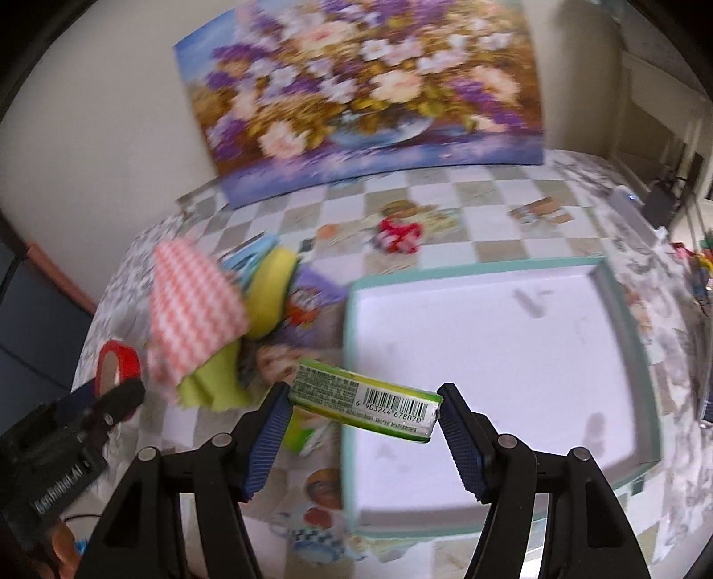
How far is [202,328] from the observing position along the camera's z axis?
0.21 meters

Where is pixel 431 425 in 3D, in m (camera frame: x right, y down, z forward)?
(0.026, 0.042, 0.095)

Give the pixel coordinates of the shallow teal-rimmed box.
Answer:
(624, 321)

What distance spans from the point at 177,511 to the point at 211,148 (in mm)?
541

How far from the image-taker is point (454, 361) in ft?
0.77

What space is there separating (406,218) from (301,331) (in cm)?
20.1

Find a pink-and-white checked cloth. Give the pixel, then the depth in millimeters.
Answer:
(194, 312), 212 millimeters

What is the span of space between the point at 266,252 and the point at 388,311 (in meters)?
0.16

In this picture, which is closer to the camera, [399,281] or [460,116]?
[399,281]

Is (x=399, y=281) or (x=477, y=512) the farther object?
(x=399, y=281)

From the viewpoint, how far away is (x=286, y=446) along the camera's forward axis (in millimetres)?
233

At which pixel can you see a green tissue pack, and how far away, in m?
(363,403), 0.104 m

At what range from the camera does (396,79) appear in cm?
29.4

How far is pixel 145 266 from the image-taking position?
0.49 metres

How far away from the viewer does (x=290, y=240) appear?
14.78 inches

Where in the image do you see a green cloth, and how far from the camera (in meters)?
(214, 385), 0.221 meters

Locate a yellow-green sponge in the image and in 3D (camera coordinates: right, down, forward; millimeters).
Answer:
(270, 296), at (-91, -17, 262)

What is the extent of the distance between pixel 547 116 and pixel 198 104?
0.66 m

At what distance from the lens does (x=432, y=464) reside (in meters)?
0.20

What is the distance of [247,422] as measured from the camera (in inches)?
3.22

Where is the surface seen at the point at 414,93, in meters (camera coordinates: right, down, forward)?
(0.080, -0.332, 0.307)

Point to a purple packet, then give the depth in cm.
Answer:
[312,294], 26.6 cm

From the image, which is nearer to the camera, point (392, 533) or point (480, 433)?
point (480, 433)
